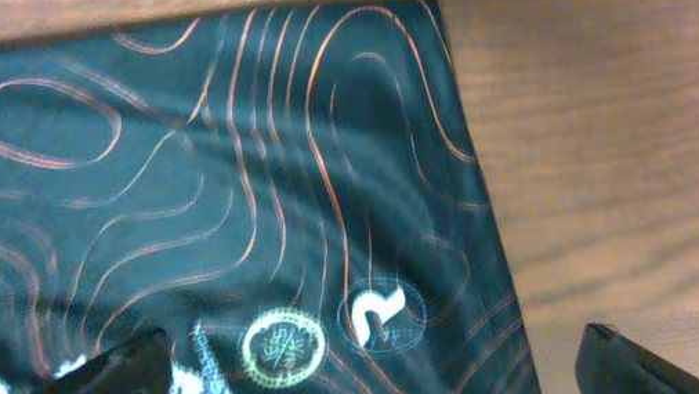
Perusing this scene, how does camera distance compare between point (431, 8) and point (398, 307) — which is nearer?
point (431, 8)

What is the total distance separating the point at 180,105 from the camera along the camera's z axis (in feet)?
0.669

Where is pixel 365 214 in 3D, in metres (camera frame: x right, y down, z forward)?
(0.008, 0.009, 0.218)

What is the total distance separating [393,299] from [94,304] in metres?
0.146

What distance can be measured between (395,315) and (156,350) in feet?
0.509

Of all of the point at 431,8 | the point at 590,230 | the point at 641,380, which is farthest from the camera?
the point at 590,230

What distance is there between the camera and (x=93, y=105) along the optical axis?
20.3 centimetres

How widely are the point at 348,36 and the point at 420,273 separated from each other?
0.389ft

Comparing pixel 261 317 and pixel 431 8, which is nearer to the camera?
pixel 431 8

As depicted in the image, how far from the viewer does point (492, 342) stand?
9.29 inches

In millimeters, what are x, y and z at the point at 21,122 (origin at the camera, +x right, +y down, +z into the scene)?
(-144, -33, 203)

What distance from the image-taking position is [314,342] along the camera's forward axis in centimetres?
23.1

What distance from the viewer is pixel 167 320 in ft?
0.738

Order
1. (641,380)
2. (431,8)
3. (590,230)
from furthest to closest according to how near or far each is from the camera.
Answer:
(590,230)
(431,8)
(641,380)

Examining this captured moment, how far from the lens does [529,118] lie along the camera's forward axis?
0.696 feet

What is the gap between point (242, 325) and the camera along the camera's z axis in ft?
0.746

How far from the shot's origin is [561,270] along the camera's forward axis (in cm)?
22.9

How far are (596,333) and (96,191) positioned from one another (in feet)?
0.684

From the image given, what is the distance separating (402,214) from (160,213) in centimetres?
11.4

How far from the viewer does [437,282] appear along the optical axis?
227mm

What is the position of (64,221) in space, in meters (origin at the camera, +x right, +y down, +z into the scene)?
(-0.132, 0.012, 0.213)

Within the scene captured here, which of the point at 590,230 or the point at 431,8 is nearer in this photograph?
the point at 431,8

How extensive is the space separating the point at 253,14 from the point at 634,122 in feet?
0.620
